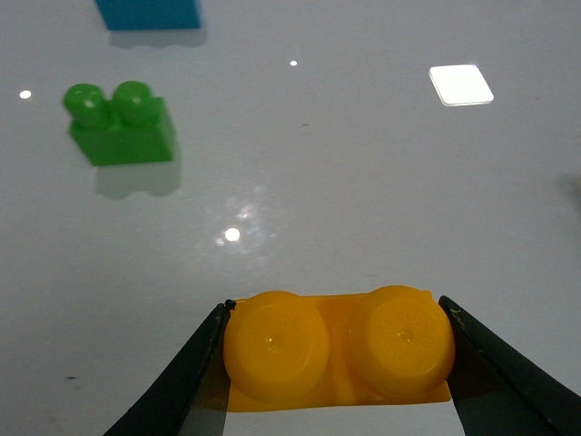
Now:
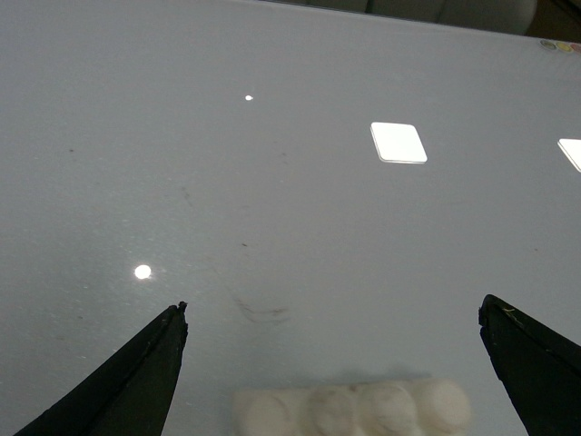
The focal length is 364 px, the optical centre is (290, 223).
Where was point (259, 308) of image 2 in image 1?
[568, 139]
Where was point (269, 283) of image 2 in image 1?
[567, 124]
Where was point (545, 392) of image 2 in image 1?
on the gripper
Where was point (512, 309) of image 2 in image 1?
on the gripper
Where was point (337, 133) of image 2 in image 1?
[560, 20]
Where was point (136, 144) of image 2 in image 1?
[419, 45]
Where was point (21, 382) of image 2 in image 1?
[445, 186]
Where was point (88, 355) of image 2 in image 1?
[475, 171]
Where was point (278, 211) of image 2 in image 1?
[546, 79]
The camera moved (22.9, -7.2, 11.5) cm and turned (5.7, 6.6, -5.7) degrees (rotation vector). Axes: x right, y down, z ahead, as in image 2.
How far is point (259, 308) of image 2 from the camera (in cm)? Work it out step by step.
Match in image 1: (568, 139)
Lens distortion: small
Corrected for the turn = (568, 139) rotated by (-5.7, -6.6, 5.7) degrees = (508, 205)
Shift in x = 508 - 259 = 249 px
Pixels from centre = 508 - 290 = 218 px
Depth = (focal length * move right - pixels from centre * move ahead) / shift = (364 * 22.9 - 218 * 11.5) / 249 = (8335.6 - 2507) / 249 = 5828.6 / 249 = 23.4 cm
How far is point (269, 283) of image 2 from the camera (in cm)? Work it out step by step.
Match in image 1: (567, 124)
Lens distortion: small
Corrected for the turn = (567, 124) rotated by (-5.7, -6.6, 5.7) degrees = (508, 191)
Shift in x = 508 - 269 = 239 px
Pixels from centre = 508 - 290 = 218 px
Depth = (focal length * move right - pixels from centre * move ahead) / shift = (364 * 22.9 - 218 * 11.5) / 239 = (8335.6 - 2507) / 239 = 5828.6 / 239 = 24.4 cm
